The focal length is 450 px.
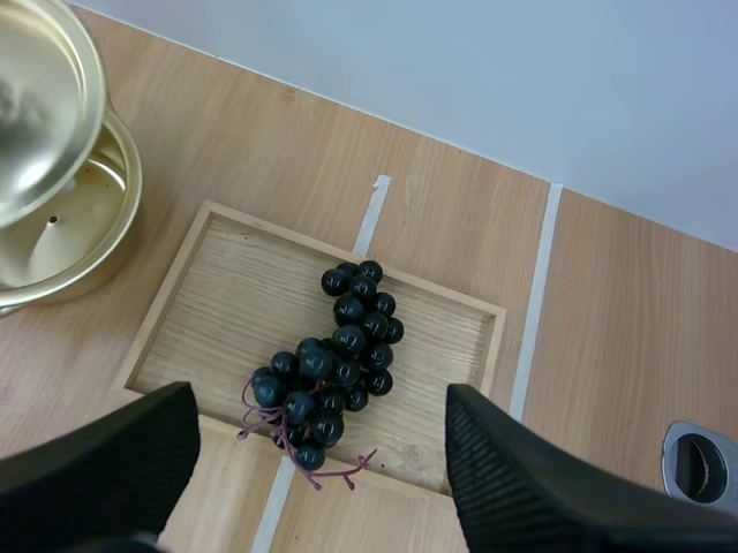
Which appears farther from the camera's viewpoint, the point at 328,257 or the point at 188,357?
the point at 328,257

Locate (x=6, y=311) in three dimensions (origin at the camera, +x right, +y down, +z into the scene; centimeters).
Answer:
(-22.3, 1.9, 27.0)

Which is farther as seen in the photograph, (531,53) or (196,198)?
(196,198)

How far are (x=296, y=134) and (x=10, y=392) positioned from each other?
302 millimetres

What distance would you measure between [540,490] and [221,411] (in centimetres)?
30.1

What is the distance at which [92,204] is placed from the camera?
0.970 ft

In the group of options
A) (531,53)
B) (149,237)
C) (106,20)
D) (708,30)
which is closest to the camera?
(708,30)

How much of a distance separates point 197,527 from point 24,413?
0.481ft

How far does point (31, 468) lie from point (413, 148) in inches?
15.92

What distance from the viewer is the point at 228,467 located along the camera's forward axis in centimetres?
32.4

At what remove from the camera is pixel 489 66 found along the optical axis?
0.342m

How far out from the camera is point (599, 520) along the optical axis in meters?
0.054

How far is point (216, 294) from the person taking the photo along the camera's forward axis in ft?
1.149

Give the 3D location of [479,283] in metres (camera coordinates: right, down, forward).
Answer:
(0.095, 0.002, 0.398)

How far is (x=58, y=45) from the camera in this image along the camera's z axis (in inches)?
9.97

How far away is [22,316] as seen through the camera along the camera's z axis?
13.02 inches

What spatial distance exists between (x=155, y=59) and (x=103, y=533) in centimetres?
44.5

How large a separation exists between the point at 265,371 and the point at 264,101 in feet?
0.831

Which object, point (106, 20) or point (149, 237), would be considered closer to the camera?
point (149, 237)

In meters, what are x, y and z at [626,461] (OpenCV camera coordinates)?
(0.215, 0.152, 0.374)

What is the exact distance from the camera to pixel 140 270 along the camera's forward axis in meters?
0.354

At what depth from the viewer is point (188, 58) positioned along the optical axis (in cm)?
41.7

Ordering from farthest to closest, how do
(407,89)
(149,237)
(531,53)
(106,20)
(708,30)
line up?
(106,20) → (407,89) → (149,237) → (531,53) → (708,30)
